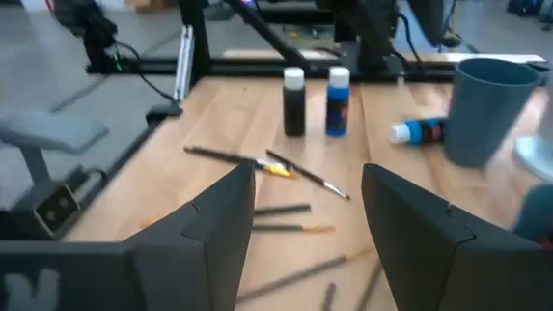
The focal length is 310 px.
> Robot, how far are your fingertips from the white cap at 339,72 (m)? A rough figure will do. Leave out the unit.
0.34
> How much farther forward along the approach axis is the small bottle at 293,89 than the fingertips (m)? A rough figure will do. Leave out the unit.
0.33
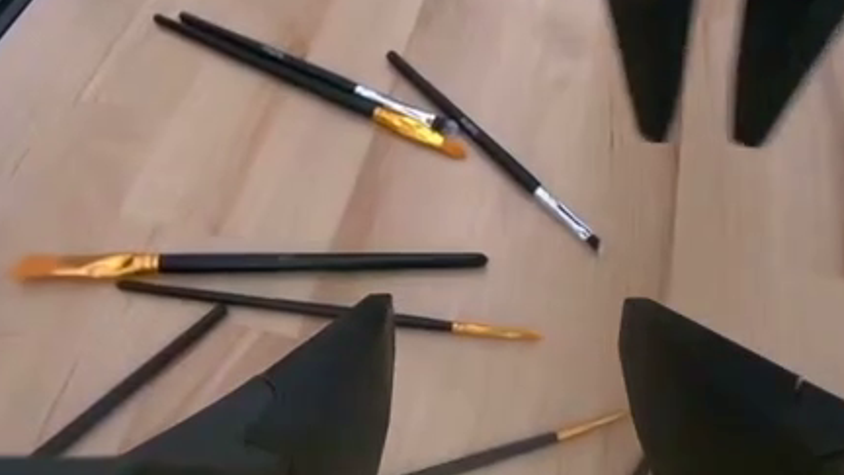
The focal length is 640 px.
> Robot, how far are your fingertips from the thin dark-handled brush at 75,431 (m)? A rough figure will do. Leave out the unit.
0.19
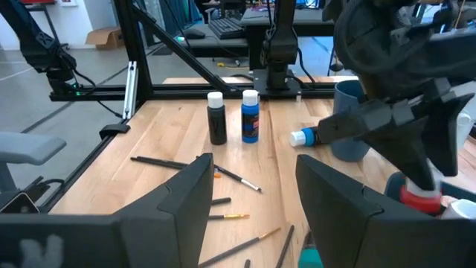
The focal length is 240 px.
> Robot, how far are your fingertips from the small bottle at 216,109 (m)? A rough figure will do. Leave out the unit.
0.33
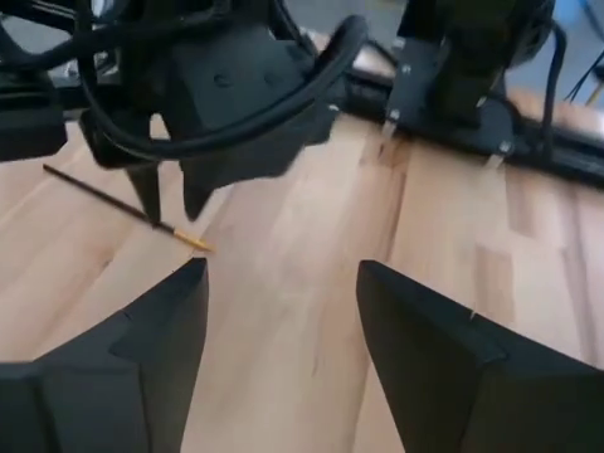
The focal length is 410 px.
> Robot, how far are your fingertips from the dark-handled brush (m)? A rough figure will do. Leave out the unit.
0.26
